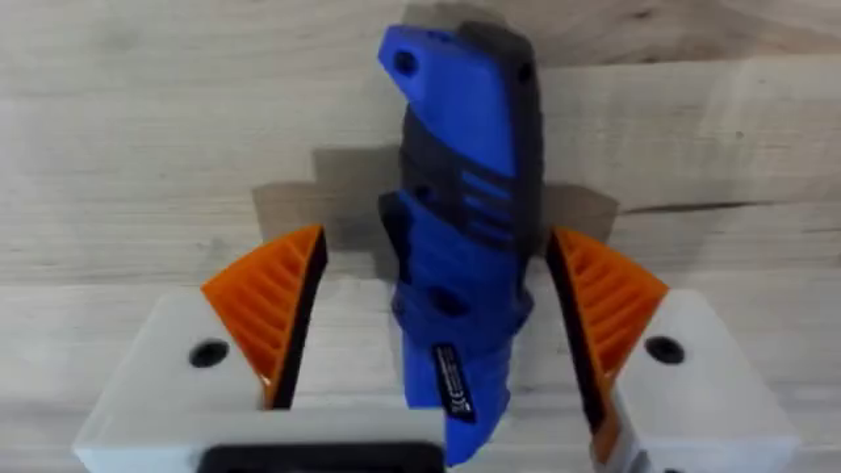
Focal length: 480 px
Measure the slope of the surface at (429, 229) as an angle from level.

21 deg

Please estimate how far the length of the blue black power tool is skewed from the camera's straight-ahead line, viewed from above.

9 deg

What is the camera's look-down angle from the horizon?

55 deg

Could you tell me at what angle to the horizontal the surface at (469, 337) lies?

9 deg

